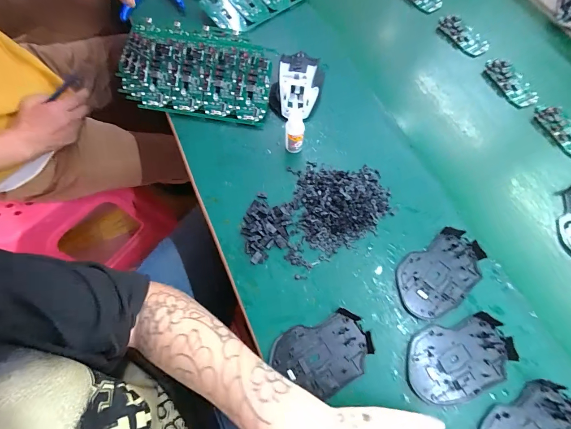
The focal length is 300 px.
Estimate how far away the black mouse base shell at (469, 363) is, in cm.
31.8
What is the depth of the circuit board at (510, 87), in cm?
47.9
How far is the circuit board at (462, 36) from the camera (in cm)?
51.5
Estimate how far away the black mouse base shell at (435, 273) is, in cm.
35.4
